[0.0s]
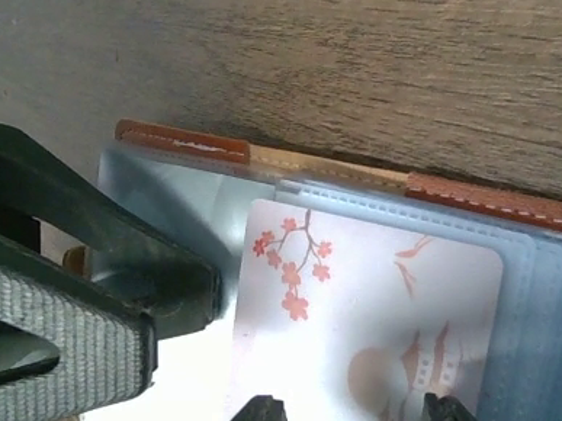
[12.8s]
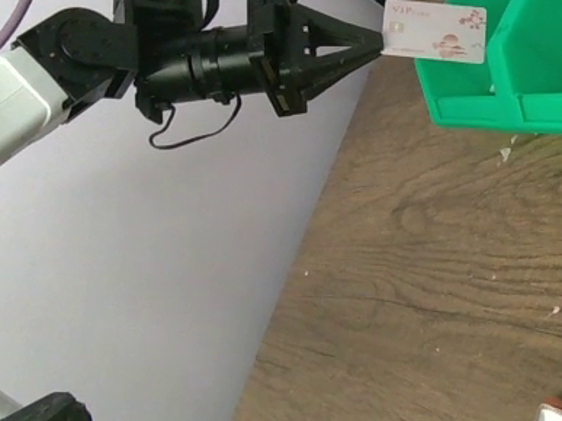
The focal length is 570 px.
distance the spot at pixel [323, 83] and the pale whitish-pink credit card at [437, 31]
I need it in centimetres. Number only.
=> 10.5
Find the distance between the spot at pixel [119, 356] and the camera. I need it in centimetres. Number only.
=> 74.3
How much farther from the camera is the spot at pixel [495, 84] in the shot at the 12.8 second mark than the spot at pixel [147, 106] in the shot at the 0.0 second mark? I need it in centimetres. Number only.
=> 24.3
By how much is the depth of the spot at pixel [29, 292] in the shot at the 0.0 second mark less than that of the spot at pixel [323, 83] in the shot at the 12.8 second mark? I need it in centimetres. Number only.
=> 37.0
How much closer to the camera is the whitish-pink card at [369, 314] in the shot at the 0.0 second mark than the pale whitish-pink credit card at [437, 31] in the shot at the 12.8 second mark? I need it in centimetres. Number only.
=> 36.2
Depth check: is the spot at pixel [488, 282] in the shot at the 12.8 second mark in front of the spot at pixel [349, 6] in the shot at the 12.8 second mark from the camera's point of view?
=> yes
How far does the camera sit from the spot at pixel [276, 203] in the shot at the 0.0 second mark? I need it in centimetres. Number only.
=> 11.7
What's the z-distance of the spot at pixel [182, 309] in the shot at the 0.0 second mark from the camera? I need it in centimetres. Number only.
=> 13.3
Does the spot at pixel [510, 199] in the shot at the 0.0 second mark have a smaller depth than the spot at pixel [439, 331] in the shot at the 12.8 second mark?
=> yes
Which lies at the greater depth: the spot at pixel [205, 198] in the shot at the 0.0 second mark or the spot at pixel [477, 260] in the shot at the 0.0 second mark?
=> spot at pixel [205, 198] in the shot at the 0.0 second mark
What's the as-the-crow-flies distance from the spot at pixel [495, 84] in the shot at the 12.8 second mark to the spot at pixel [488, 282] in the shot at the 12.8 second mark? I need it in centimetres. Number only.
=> 15.0
